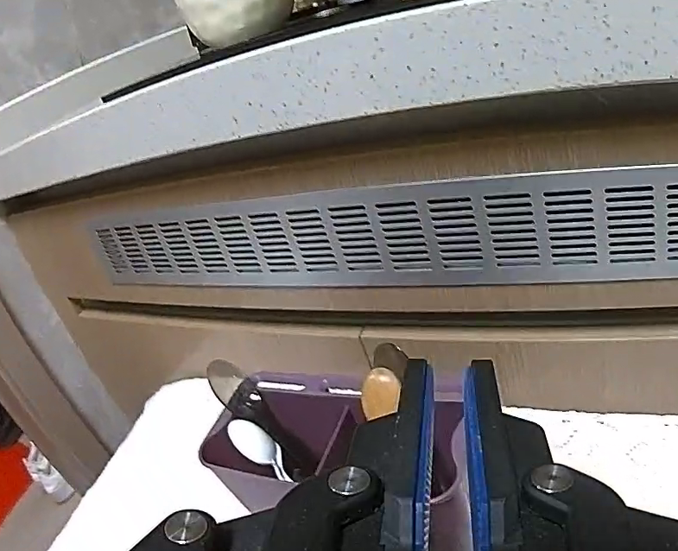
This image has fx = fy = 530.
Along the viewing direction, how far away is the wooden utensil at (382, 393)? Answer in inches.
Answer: 13.0 in.
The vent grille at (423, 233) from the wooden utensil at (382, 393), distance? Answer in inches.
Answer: 4.3 in.
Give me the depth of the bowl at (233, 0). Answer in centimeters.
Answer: 39.5 cm.
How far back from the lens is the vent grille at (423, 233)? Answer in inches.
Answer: 13.8 in.
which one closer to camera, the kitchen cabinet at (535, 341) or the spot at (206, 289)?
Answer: The kitchen cabinet at (535, 341).
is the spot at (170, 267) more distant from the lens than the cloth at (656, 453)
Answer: Yep.
